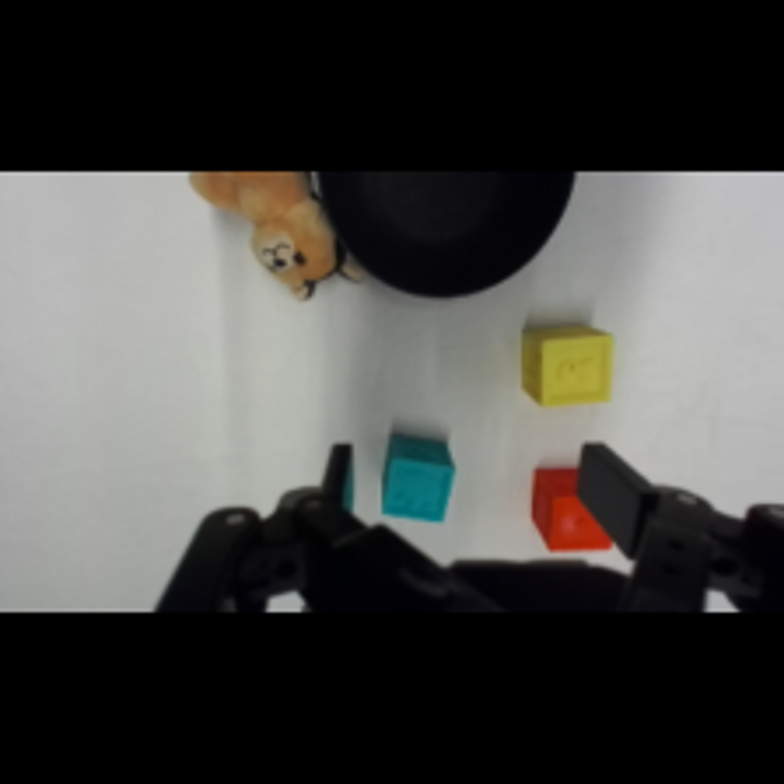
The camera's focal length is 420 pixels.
In the real world, how wide is the teal cube near (418, 474)? Give it in inches. Tell me briefly.
The teal cube near (418, 474) is approximately 2.2 inches in width.

The red cube near (568, 509) — depth? Give it in inches. Tell me briefly.
The camera is separated from the red cube near (568, 509) by 14.7 inches.

What depth does the camera see the teal cube near (418, 474) at? Give it in inches. Tell me briefly.
Along the camera's viewing axis, the teal cube near (418, 474) is 14.5 inches out.

